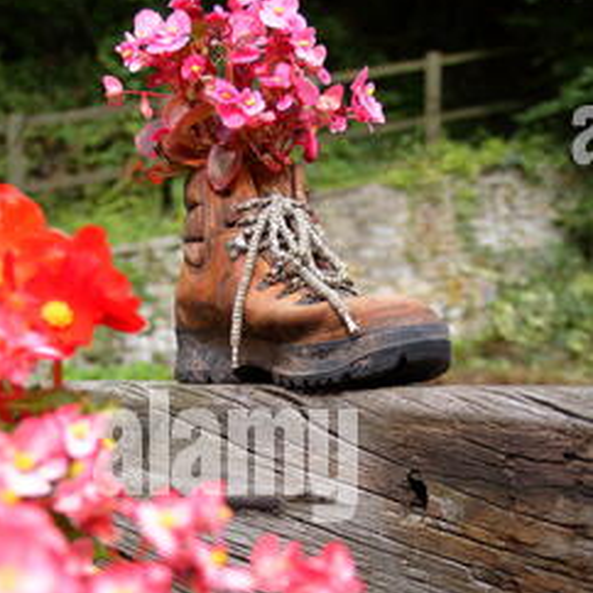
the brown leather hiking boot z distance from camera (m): 1.56
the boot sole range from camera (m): 1.54
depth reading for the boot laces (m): 1.58
